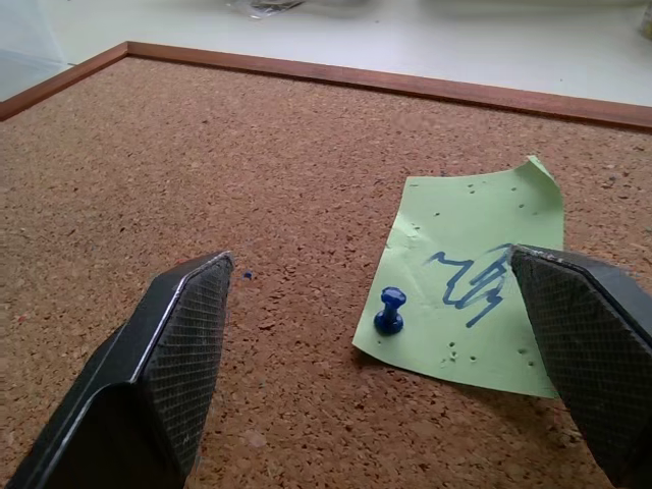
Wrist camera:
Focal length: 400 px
**Which of the spot at pixel column 278, row 370 and the corkboard at column 204, row 152 is the camera farther from?**
The corkboard at column 204, row 152.

**Which of the glossy blue plastic pushpin at column 388, row 310 and the spot at pixel column 453, row 93 is the camera farther from?**
The spot at pixel column 453, row 93.

**Which of the spot at pixel column 48, row 390 and the spot at pixel column 137, row 91 is the camera farther from?**
The spot at pixel column 137, row 91.

**Which of the spot at pixel column 564, row 385 and the green note at column 479, row 294 is the camera farther from?**
The green note at column 479, row 294.

